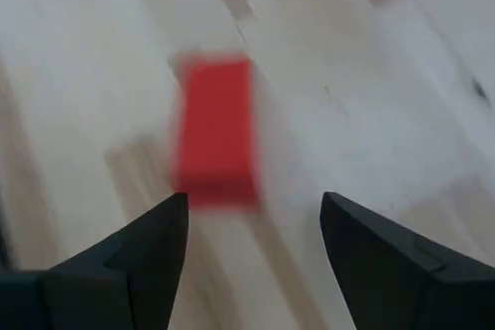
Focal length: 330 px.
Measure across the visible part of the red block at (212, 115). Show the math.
True size ~ 6.2 cm
Edges: (210, 58), (216, 204)
Size in pixels = sqrt((216 - 210)**2 + (204 - 58)**2) = 146 px
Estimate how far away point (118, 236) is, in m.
0.073
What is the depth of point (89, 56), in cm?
15.3
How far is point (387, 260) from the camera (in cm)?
7.0
